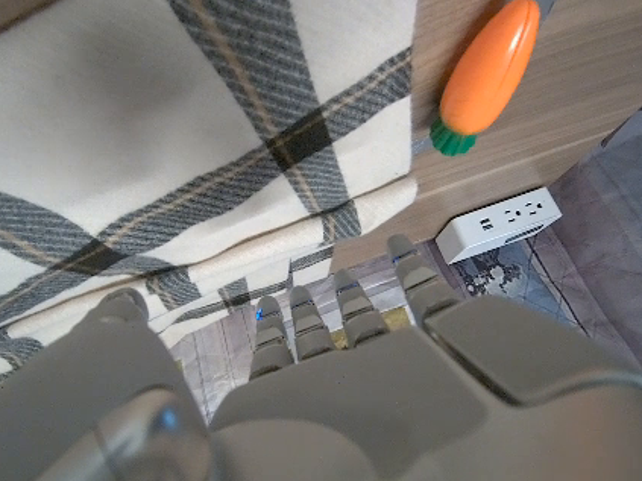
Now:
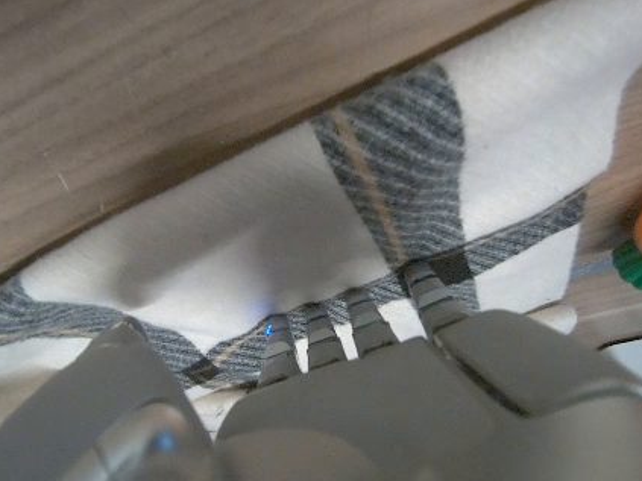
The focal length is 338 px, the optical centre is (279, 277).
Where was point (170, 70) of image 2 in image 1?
out of view
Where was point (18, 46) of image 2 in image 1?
out of view
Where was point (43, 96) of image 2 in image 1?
out of view
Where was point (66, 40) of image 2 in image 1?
out of view
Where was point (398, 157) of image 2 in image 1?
out of view
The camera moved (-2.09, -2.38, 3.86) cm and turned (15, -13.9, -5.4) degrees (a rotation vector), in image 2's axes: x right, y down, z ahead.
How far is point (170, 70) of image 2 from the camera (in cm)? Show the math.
Same point in image 1: out of view, so can't triangulate
Depth ≈ 8.4 cm
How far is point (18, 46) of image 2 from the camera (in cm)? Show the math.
Same point in image 1: out of view, so can't triangulate
Depth ≈ 7.6 cm
